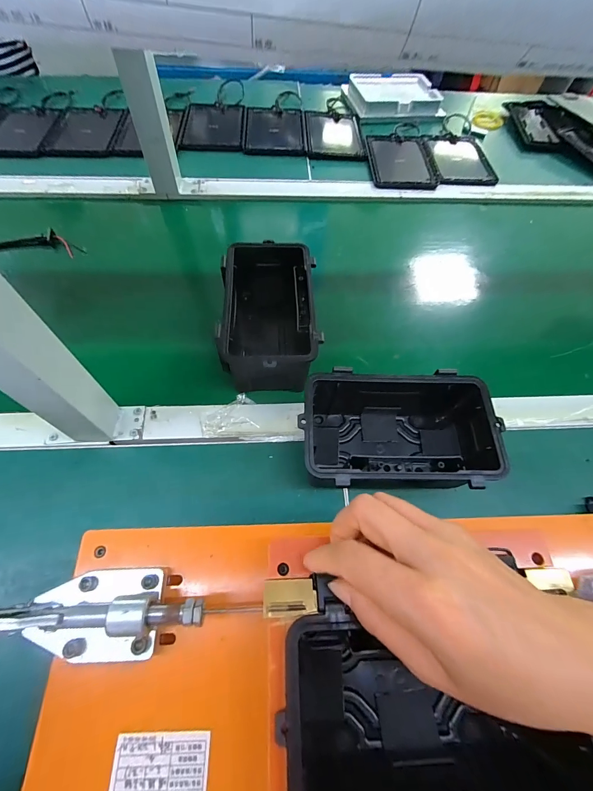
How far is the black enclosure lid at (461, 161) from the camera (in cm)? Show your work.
Edge pixels: (426, 140), (496, 184)
Real size ≈ 16.1 cm
Size in the image = √((496 − 426)² + (184 − 140)²) = 83 px
Focal length ≈ 330 px
Distance from the camera = focal length × real size ÷ size in the image = 330 × 16.1 ÷ 83 = 64.0 cm
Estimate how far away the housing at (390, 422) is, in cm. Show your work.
Edge pixels: (298, 425), (504, 428)
Real size ≈ 20.6 cm
Size in the image = √((504 − 298)² + (428 − 425)²) = 206 px
Distance from the camera = focal length × real size ÷ size in the image = 330 × 20.6 ÷ 206 = 33.0 cm
